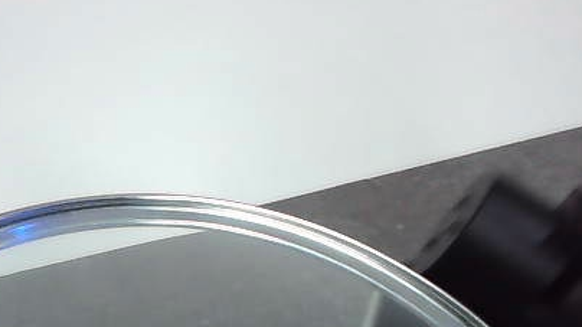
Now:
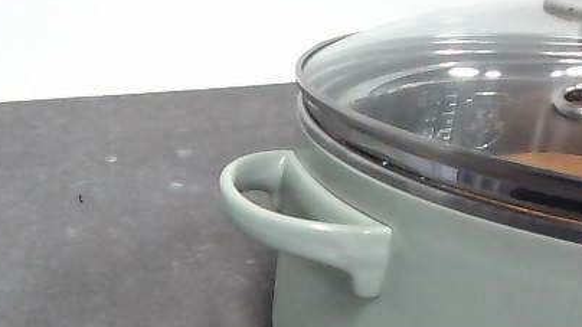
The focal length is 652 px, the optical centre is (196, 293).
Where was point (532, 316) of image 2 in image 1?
out of view
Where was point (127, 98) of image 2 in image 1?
[70, 274]
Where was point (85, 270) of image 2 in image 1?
out of view
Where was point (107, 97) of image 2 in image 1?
[53, 275]
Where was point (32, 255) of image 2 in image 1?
out of view
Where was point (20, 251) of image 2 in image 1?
out of view
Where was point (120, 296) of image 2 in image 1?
out of view
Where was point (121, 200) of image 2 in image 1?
out of view
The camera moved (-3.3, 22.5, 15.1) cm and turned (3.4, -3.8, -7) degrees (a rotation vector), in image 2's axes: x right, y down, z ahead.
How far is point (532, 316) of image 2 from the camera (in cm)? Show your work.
Match in image 1: out of view, so can't triangulate
Estimated depth ≈ 17.6 cm
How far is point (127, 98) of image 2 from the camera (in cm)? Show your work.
Match in image 1: (70, 274)
Lens distortion: small
Without the rotation = (70, 274) rotated by (-3.4, 3.8, 7) degrees = (115, 300)
Parallax in y = 300 − 98 = 202 px
Pixels from centre = 300 − 293 = 7 px
Depth = (focal length × move down − pixels from centre × move ahead) / parallax = (652 × 22.5 − 7 × 15.1) / 202 = (14670 − 105.7) / 202 = 14564.3 / 202 = 72.1 cm
